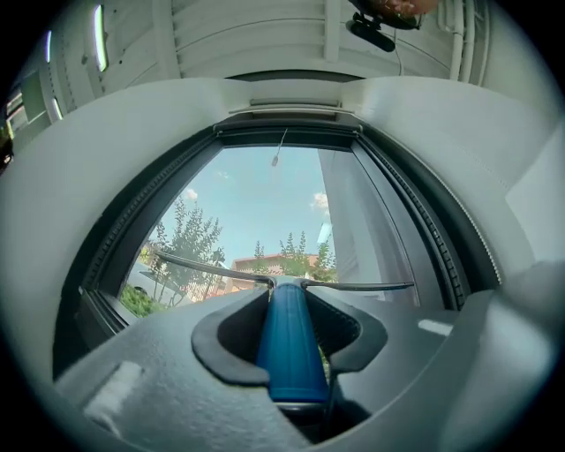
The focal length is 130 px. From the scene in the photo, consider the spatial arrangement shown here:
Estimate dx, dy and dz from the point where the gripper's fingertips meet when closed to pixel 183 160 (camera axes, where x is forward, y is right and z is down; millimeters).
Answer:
(259, -360, -270)

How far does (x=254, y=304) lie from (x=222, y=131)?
28.24 inches

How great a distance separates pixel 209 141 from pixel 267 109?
385 millimetres

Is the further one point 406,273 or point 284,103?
point 284,103

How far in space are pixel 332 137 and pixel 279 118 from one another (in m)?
0.25

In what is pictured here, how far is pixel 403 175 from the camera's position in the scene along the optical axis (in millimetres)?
254

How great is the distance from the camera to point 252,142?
57.4 cm

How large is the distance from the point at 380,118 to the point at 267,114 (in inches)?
37.32

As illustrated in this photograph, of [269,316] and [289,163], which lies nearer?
[269,316]

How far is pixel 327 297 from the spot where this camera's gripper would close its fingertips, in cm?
4.0

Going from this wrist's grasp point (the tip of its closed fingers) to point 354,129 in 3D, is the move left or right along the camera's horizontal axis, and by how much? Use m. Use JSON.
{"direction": "right", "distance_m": 0.292}

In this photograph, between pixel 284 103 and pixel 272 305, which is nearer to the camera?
pixel 272 305

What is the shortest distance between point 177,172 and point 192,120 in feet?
0.85

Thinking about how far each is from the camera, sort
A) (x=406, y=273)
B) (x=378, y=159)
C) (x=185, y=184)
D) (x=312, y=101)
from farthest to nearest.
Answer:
(x=312, y=101) > (x=185, y=184) > (x=378, y=159) > (x=406, y=273)

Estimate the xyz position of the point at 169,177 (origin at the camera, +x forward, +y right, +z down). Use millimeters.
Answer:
(323, -358, -139)

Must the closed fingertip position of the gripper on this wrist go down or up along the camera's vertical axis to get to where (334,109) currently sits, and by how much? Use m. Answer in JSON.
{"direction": "up", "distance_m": 0.673}

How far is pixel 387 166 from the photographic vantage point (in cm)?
29.5

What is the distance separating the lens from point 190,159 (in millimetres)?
399

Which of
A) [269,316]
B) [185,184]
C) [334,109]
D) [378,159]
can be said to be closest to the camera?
[269,316]

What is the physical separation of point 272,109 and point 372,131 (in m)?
0.54

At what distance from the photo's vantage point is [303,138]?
530mm

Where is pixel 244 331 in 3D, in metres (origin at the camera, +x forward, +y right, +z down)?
(0.061, -0.023, 0.061)

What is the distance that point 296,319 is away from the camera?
0.07 metres

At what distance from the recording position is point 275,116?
98.2 cm

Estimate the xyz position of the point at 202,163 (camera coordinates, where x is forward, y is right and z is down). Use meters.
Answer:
(0.471, -0.340, -0.243)

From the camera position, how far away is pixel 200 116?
1.433 ft

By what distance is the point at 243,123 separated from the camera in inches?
19.99
